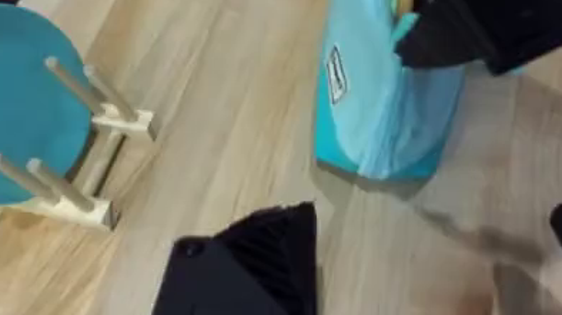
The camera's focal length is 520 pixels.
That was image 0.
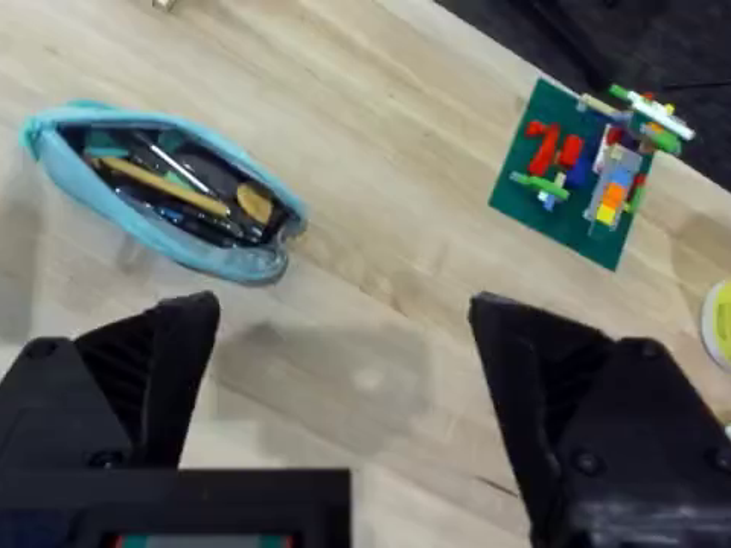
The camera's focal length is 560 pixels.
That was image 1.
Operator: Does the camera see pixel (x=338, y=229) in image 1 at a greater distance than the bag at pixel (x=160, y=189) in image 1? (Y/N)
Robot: Y
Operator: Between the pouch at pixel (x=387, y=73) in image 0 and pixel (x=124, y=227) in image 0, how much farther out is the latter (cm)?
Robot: 8.6 cm
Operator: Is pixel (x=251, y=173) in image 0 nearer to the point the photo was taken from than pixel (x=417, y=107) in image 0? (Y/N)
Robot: N
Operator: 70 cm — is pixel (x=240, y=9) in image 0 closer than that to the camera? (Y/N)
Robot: Y
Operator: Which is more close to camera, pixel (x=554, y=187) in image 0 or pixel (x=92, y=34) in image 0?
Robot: pixel (x=554, y=187) in image 0
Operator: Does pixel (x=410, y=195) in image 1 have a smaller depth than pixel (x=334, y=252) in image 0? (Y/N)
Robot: N
